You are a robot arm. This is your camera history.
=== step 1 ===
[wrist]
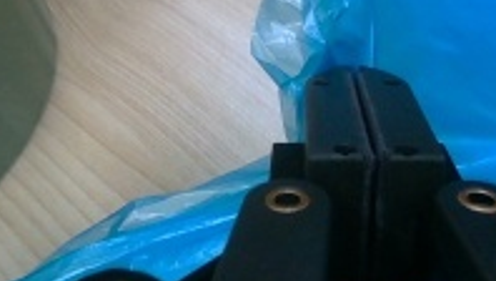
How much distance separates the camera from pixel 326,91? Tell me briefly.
Roughly 10.5 centimeters.
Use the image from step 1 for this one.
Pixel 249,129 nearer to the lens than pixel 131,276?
No
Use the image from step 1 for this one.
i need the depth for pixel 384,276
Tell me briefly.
Roughly 8.2 centimeters.
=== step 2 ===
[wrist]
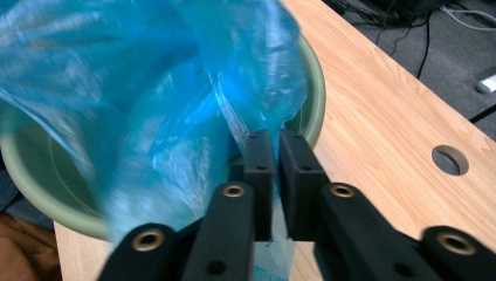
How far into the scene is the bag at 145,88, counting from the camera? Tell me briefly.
Depth: 19.9 centimeters.
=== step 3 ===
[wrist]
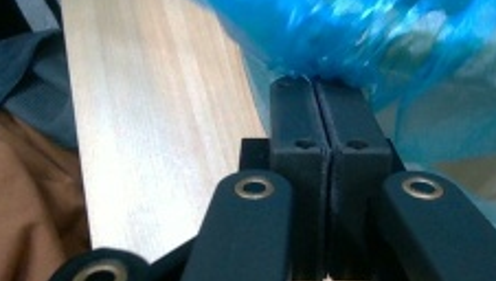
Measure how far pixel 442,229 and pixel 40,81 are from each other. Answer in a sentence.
My estimate is 39.4 centimeters.
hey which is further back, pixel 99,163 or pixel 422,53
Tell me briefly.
pixel 99,163
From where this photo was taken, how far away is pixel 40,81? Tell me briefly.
Roughly 39.9 centimeters.
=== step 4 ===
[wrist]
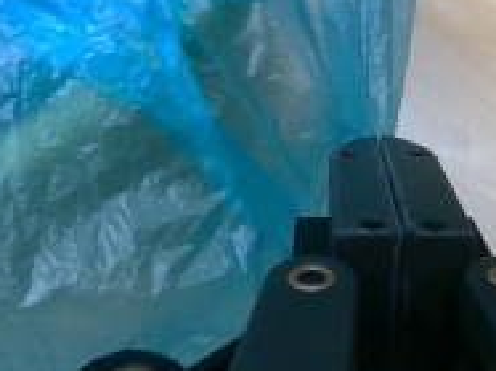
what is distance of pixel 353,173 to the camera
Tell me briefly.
Depth: 9.9 centimeters.
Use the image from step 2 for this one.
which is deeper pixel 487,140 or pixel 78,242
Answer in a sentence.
Pixel 487,140 is farther.
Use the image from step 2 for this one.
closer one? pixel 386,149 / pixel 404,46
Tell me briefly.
Pixel 386,149, it seems.
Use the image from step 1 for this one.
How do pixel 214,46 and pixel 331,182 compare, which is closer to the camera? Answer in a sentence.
Pretty sure it's pixel 331,182.
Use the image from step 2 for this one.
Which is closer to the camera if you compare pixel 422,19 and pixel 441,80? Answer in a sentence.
Pixel 441,80 is the nearer one.
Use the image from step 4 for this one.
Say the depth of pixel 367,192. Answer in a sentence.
I'd say 9.1 centimeters.
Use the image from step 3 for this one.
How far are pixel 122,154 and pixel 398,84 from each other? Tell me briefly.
Roughly 23.6 centimeters in a straight line.
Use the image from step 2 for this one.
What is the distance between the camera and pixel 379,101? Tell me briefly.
42.3 centimeters or so.
